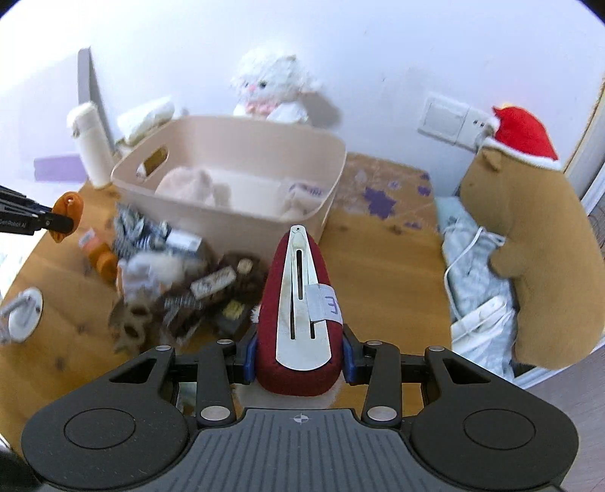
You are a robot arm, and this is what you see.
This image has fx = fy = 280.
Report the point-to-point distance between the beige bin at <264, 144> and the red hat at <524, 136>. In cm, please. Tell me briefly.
Roughly 43.5 centimetres in a straight line.

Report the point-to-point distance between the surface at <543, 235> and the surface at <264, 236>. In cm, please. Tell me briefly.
Roughly 40.5 centimetres in a straight line.

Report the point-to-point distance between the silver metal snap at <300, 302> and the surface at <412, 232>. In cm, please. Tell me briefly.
Roughly 35.9 centimetres in a straight line.

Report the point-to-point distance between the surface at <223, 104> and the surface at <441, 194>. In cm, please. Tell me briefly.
Roughly 52.5 centimetres in a straight line.

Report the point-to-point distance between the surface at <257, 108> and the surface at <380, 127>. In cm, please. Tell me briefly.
Roughly 24.7 centimetres in a straight line.

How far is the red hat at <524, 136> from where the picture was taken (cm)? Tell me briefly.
It's 32.1 centimetres away.

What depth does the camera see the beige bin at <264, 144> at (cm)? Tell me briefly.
The beige bin at <264, 144> sits about 41.2 centimetres away.

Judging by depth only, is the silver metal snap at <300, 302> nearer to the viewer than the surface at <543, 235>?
Yes

